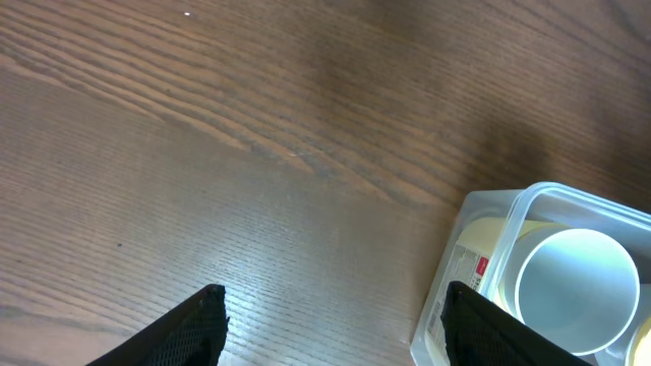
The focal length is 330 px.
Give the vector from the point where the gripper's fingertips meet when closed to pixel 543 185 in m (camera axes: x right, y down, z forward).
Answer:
(0.135, -0.033, 0.108)

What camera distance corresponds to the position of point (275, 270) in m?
0.293

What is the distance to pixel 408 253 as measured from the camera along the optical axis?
0.988 feet

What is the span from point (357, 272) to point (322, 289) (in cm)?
3.4

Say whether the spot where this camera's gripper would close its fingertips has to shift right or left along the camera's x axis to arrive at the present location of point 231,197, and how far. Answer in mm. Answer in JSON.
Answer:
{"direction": "left", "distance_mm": 83}

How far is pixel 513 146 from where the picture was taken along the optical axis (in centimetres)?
30.5

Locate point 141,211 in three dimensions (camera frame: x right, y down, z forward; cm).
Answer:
(-16.0, 2.4, 28.3)

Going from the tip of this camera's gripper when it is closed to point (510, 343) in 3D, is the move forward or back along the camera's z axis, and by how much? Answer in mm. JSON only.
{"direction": "back", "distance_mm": 32}

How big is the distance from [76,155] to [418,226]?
304 millimetres

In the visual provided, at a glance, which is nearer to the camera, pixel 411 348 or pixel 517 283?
pixel 517 283

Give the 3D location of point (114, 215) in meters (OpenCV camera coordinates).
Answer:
(-0.184, 0.027, 0.282)

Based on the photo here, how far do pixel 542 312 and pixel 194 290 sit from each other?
27.5cm

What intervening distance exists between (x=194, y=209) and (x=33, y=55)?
7.28 inches

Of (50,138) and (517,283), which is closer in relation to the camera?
(517,283)

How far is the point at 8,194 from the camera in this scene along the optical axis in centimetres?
27.5

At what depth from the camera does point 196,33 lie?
28.2cm

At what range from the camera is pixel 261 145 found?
11.38 inches

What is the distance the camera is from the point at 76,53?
0.276m

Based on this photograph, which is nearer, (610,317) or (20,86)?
(610,317)

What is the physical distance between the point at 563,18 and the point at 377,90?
0.189 meters

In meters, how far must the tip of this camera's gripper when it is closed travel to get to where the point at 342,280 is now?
0.210

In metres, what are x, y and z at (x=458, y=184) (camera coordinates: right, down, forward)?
(0.120, 0.001, 0.303)

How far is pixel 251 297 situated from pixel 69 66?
9.87 inches

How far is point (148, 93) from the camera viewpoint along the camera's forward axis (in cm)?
28.1

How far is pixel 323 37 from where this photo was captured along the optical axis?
29.0cm
